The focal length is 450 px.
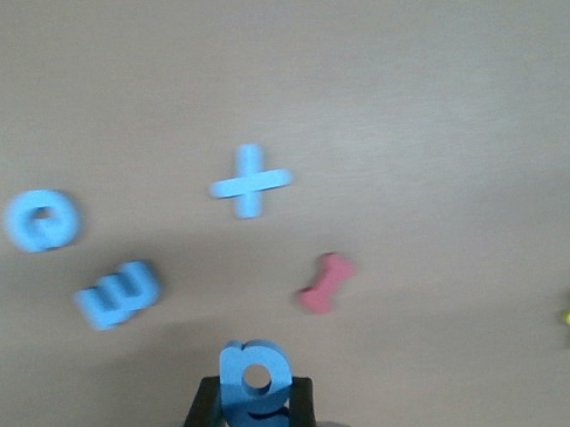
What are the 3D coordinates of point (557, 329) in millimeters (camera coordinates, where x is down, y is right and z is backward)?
(66, 155, -252)

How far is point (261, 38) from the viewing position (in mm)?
239

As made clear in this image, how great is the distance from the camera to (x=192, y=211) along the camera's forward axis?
0.786ft

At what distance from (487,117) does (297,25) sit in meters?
0.113

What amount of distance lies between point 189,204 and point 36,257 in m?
0.085

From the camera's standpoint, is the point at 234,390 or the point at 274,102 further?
the point at 274,102

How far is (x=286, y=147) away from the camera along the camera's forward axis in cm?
24.1

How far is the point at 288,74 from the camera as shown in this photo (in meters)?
0.240

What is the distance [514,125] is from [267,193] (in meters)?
0.139

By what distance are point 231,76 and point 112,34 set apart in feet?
0.208

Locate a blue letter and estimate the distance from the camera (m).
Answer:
[255, 390], 0.150 m

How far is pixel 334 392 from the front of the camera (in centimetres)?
24.7

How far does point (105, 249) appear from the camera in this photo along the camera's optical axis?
23.8 centimetres

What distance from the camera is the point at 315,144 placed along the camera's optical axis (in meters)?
0.242

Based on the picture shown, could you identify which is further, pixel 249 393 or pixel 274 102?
pixel 274 102

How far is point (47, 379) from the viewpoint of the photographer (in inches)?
9.38

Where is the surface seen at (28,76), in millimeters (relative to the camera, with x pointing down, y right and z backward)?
(-70, -131, -233)
